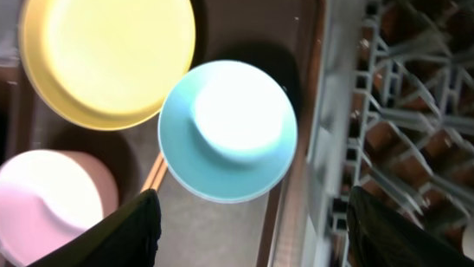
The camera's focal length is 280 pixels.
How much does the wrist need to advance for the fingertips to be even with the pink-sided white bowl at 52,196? ~0.159 metres.
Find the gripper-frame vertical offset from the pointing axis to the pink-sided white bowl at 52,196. 0.136 metres down.
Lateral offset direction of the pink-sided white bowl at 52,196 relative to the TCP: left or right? Left.
